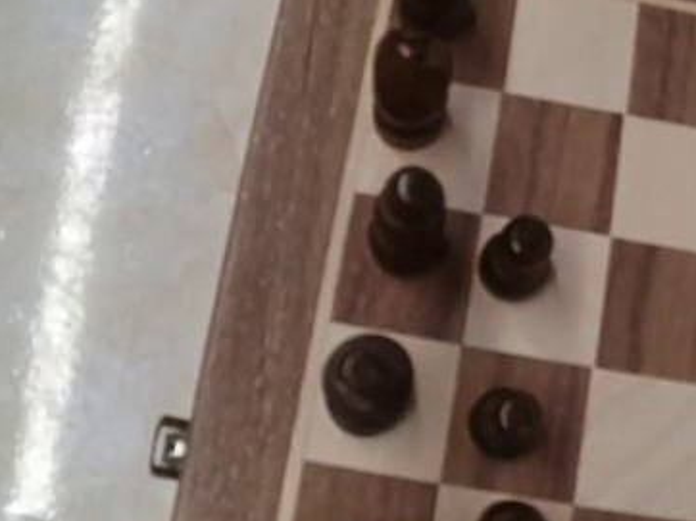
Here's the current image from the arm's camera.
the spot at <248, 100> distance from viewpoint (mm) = 254
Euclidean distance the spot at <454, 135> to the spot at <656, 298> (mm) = 60
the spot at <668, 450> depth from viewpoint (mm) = 207
